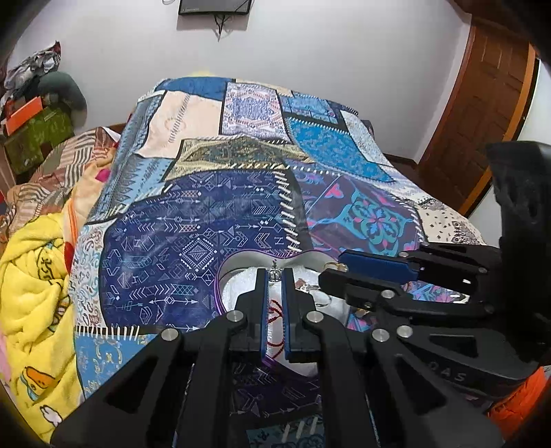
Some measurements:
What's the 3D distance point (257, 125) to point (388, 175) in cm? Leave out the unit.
36.9

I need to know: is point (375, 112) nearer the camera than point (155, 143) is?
no

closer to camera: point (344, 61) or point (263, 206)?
point (263, 206)

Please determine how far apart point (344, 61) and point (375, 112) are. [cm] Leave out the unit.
53.3

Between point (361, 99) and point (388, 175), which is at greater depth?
point (361, 99)

